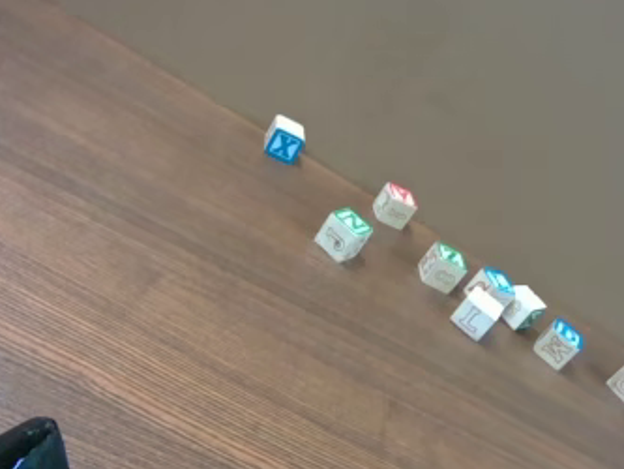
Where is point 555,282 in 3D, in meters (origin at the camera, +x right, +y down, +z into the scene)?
(0.266, 0.052, 0.641)

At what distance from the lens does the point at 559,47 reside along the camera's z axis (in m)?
0.533

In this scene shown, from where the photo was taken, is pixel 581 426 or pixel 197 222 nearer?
pixel 197 222

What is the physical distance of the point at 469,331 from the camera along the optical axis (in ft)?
1.652

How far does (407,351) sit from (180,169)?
219mm

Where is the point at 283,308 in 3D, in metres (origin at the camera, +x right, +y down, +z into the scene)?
(-0.017, 0.049, 0.404)

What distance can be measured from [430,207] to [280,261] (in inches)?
9.35

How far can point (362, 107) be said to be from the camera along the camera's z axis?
594 mm

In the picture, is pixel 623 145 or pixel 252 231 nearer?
pixel 252 231

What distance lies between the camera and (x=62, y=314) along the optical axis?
0.313 metres

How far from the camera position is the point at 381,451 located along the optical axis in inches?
13.65

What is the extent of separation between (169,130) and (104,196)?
0.130 m

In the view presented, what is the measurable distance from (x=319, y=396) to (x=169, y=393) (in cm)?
9.2

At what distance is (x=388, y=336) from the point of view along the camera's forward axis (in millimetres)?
443

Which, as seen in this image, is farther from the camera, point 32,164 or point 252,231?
point 252,231

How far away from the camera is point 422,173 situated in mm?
614

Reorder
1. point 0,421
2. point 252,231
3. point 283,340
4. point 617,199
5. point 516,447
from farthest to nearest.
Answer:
point 617,199 > point 252,231 > point 516,447 > point 283,340 > point 0,421

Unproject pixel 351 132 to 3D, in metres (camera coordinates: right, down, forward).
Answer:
(0.041, -0.102, 0.608)

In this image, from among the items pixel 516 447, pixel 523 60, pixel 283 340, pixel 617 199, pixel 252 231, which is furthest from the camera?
pixel 617 199

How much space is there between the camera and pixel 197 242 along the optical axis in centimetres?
41.6

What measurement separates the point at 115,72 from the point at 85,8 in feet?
0.331

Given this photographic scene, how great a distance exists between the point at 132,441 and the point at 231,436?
4.9 centimetres

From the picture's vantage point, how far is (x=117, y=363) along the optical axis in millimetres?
305
